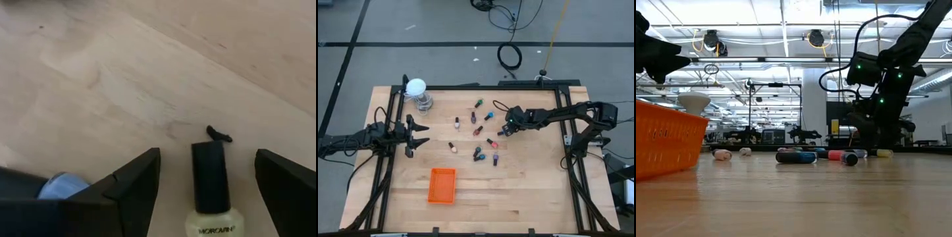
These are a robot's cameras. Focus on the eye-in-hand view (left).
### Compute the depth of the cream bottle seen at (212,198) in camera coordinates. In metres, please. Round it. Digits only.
0.09

